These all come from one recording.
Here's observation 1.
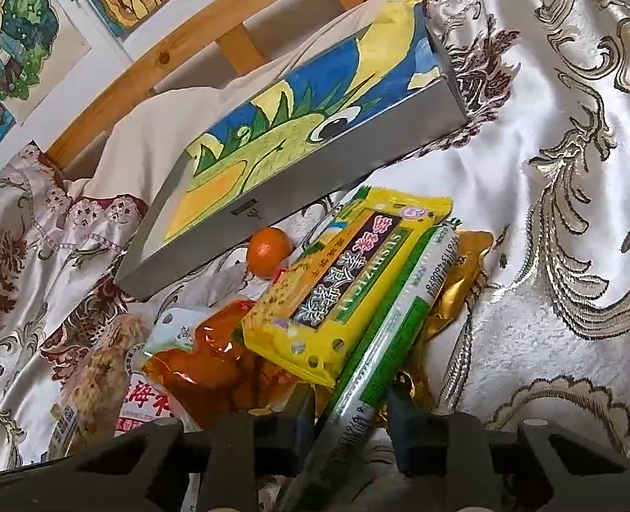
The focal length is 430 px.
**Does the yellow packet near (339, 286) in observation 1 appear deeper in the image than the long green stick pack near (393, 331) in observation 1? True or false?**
true

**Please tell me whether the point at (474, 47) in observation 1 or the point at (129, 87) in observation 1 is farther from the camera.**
the point at (129, 87) in observation 1

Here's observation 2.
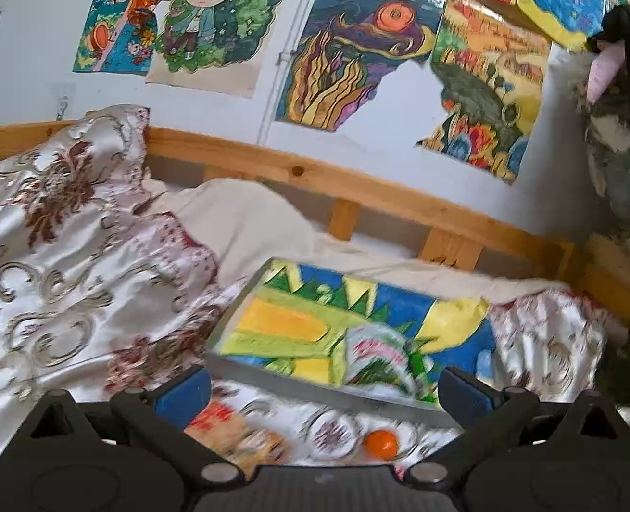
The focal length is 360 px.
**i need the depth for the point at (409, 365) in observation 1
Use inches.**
6.0 inches

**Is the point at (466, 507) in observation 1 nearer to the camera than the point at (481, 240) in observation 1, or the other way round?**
the point at (466, 507) in observation 1

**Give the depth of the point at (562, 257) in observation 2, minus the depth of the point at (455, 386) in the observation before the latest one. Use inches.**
20.1 inches

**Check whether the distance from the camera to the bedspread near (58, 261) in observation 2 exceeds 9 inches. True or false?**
true

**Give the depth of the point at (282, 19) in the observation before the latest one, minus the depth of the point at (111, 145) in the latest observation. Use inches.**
4.4 inches

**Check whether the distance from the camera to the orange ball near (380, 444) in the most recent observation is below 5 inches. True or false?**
false

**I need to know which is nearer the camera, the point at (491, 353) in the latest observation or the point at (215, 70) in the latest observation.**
the point at (491, 353) in the latest observation

